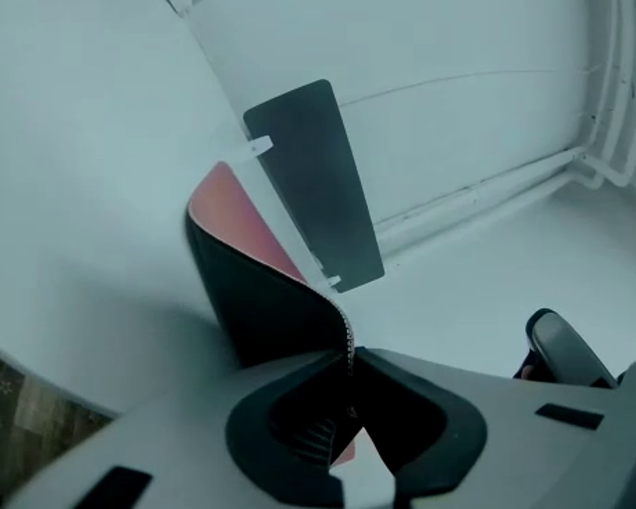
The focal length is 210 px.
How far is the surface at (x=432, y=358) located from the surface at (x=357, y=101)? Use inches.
Measured in 3D, the distance from the surface at (x=432, y=358) to the surface at (x=357, y=101) is 42.1in.

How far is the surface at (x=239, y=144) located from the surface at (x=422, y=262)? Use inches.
Measured in 3D, the distance from the surface at (x=239, y=144) to the surface at (x=422, y=262) is 36.6in.

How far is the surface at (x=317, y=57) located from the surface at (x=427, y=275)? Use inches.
Measured in 3D, the distance from the surface at (x=317, y=57) to the surface at (x=427, y=275) is 39.3in.

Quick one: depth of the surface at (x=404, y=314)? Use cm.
Measured from the camera, the surface at (x=404, y=314) is 92.8cm away.

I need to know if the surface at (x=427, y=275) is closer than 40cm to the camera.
nope

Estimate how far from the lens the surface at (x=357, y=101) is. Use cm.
The distance from the camera to the surface at (x=357, y=101) is 55.0cm.

